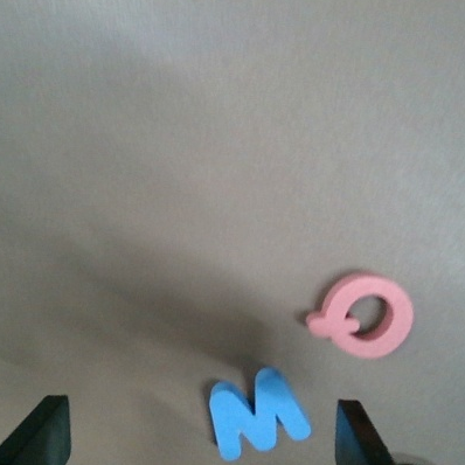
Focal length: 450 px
**Question:** how far is the blue letter near (233,415) in front of gripper along the direction its pointing
(in m) Round it.
**Answer:** Approx. 0.02 m

**Question:** With respect to the gripper, is the blue letter near (233,415) located on the left or on the right?
**Answer:** Right

